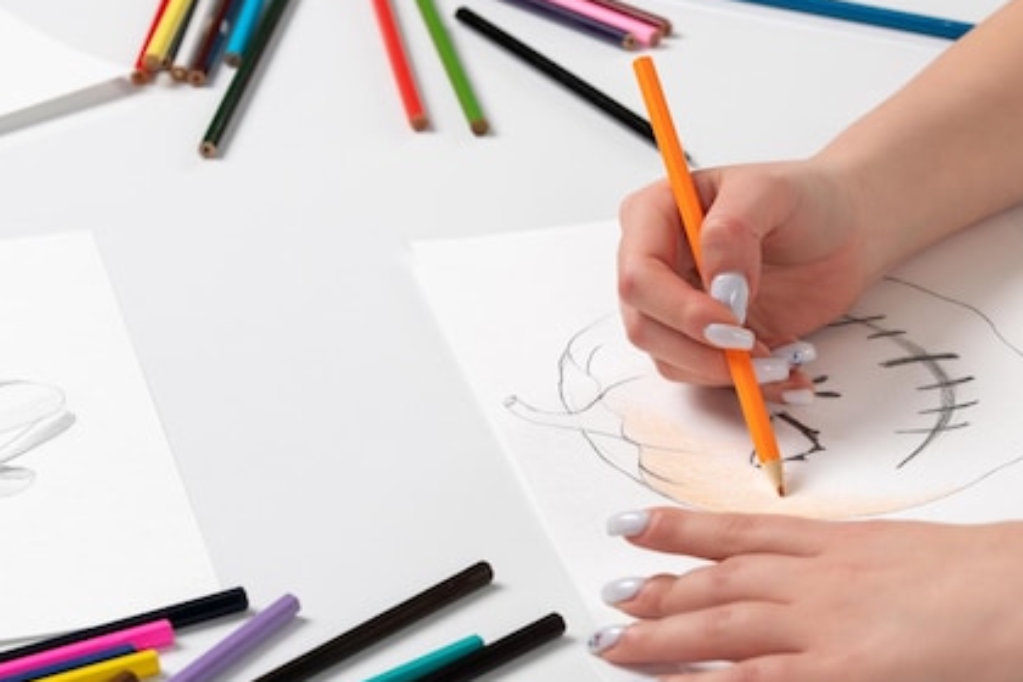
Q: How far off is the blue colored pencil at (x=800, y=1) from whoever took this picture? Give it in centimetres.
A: Somewhere near 132.4 cm.
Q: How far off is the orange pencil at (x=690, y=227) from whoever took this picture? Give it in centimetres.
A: Somewhere near 108.1 cm.
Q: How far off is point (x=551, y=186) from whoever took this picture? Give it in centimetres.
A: Somewhere near 120.5 cm.
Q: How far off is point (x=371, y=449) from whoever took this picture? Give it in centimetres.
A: Somewhere near 105.4 cm.
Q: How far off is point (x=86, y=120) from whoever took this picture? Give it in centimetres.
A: Somewhere near 125.2 cm.
